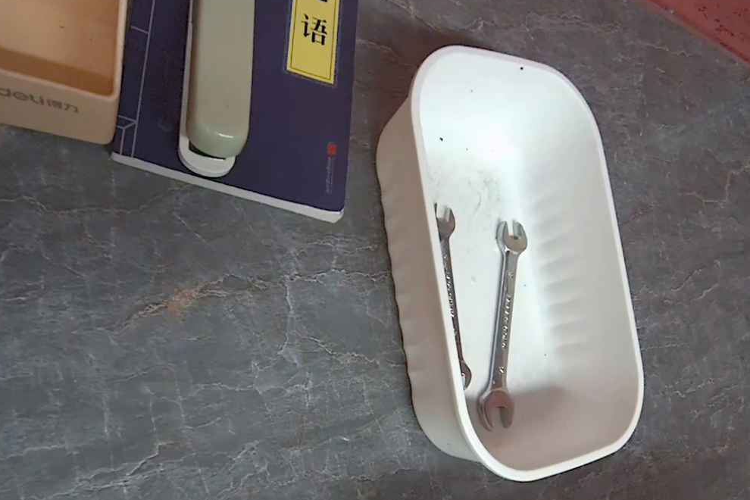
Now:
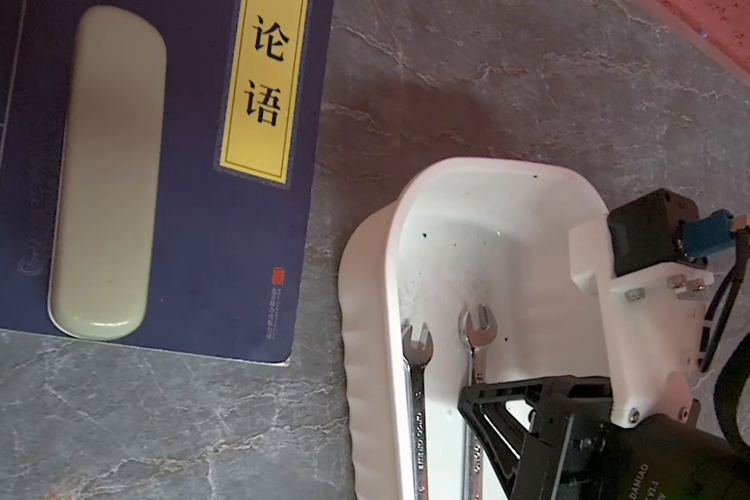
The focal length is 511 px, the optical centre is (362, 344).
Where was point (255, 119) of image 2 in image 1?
[309, 40]
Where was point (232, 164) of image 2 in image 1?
[295, 69]
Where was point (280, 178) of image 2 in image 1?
[329, 80]
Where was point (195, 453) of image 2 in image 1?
[277, 278]
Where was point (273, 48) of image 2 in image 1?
out of view
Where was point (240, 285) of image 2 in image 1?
[305, 153]
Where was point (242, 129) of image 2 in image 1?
[301, 46]
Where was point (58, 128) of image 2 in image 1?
[181, 37]
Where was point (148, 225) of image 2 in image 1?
[249, 75]
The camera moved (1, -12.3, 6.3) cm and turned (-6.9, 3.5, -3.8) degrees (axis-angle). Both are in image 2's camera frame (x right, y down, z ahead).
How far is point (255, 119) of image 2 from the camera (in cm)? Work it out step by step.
In image 1: (309, 40)
Lens distortion: small, but non-square pixels can throw off triangulation
Depth ≈ 23.3 cm
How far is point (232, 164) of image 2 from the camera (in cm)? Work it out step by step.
In image 1: (295, 69)
Lens distortion: small, but non-square pixels can throw off triangulation
Depth ≈ 22.9 cm
